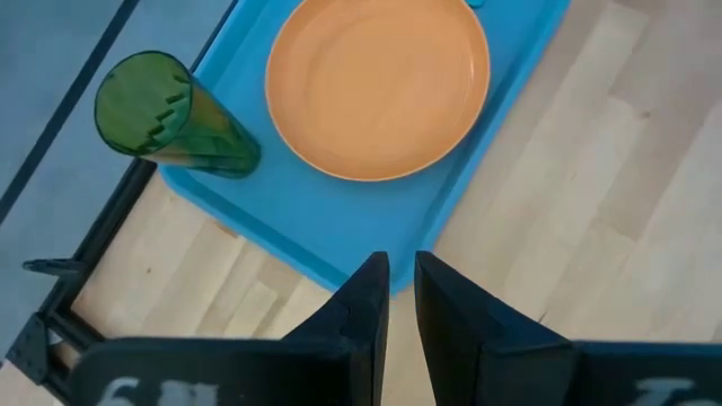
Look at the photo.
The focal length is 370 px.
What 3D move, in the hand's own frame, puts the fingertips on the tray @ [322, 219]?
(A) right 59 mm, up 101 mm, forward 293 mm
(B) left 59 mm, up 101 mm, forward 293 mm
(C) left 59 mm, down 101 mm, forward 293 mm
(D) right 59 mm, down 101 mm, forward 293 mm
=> C
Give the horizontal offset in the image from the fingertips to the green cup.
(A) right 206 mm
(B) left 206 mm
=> B
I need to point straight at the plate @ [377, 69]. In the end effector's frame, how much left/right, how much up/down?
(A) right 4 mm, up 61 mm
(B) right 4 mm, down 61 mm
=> A
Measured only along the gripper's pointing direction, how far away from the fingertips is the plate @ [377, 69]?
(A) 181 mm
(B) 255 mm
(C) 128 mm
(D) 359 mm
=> D
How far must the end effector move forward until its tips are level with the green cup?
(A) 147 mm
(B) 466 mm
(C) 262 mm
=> C
